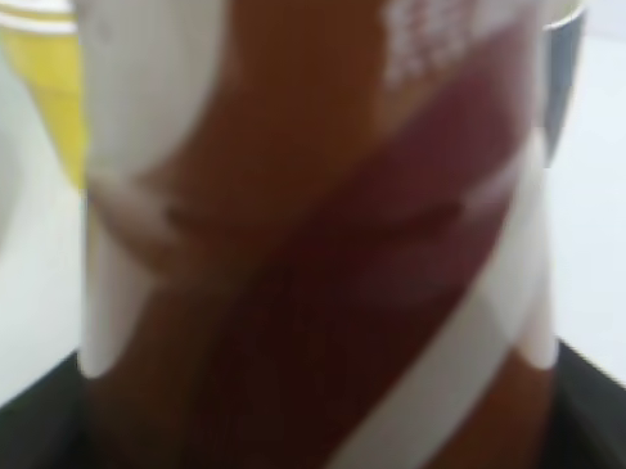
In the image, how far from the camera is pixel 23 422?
0.079 m

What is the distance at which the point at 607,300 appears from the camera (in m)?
0.209

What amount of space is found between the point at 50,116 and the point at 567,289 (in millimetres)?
181

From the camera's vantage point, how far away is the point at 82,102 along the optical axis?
0.660 ft

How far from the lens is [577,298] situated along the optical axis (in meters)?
0.209

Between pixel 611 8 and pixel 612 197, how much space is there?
0.136 m

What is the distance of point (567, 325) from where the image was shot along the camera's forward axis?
201 mm

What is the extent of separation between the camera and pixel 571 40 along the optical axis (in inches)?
7.44

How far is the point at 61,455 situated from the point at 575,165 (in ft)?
0.772

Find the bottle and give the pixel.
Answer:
[325,217]

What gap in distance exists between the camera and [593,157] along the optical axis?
0.854 feet

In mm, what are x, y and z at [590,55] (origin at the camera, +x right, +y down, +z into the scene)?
(141, -91, 316)

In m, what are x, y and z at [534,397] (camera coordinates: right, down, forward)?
(0.029, 0.021, 0.084)

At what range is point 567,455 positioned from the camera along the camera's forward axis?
72mm
